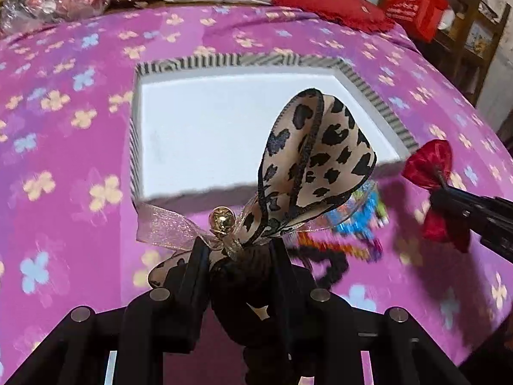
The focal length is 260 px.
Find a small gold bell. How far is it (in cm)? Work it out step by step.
Position in the image: (220, 220)
Edge pixels: (222, 206), (222, 237)
Apparent size = 237 - 206 = 31 px
Physical size ≈ 1.6 cm
Depth = focal length · physical size / apparent size = 260 · 1.6 / 31 = 13.4 cm
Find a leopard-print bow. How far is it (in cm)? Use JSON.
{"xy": [318, 158], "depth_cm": 9.0}
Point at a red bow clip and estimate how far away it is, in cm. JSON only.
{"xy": [429, 165], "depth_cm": 19.4}
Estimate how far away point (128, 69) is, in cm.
36.7
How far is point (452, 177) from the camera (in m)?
0.299
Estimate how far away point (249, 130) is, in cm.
30.1
